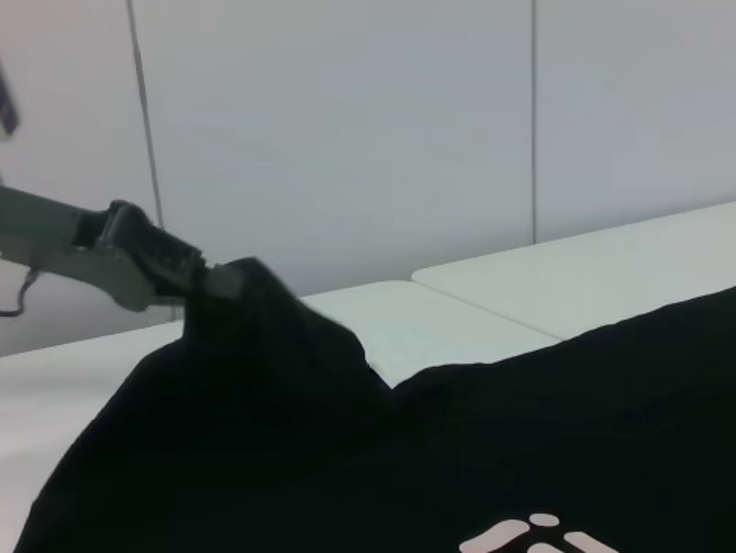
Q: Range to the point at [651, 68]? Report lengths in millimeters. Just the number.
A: 1006
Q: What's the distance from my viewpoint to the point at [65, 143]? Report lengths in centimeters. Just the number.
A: 79
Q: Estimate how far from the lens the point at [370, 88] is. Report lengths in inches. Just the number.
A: 35
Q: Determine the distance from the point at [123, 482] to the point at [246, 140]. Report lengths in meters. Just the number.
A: 0.43
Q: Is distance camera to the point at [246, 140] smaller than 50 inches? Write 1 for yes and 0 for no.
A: 1
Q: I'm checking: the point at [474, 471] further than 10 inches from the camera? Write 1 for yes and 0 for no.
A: 1
